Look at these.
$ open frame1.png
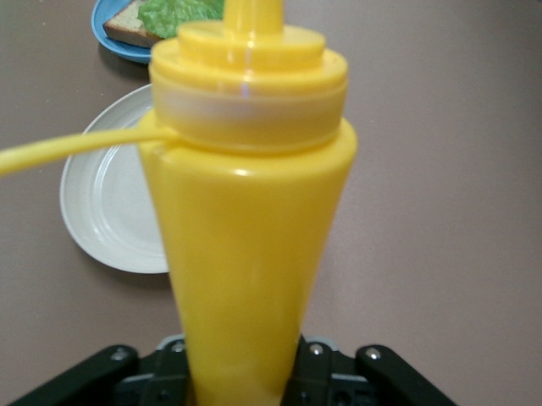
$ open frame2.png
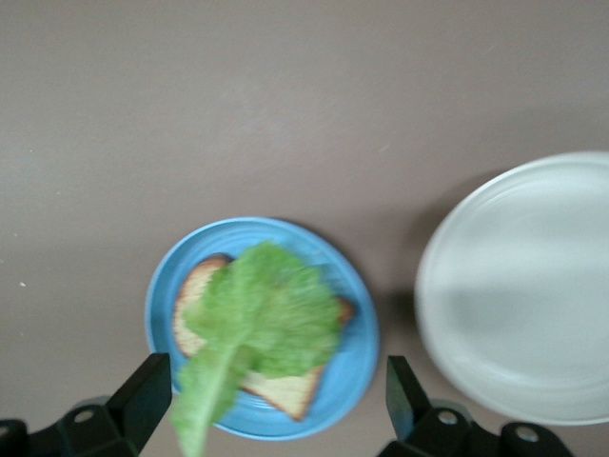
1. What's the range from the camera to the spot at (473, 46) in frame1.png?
roughly 13.4 in
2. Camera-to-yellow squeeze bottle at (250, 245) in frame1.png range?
roughly 2.9 in
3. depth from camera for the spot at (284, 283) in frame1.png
roughly 3.4 in
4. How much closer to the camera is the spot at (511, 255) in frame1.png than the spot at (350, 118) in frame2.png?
2.0 in
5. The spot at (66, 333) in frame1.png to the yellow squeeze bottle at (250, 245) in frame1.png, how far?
roughly 9.2 in
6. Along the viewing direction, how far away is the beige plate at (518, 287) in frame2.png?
roughly 10.8 in
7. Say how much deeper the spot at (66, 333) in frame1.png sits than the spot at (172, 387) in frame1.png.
roughly 5.8 in
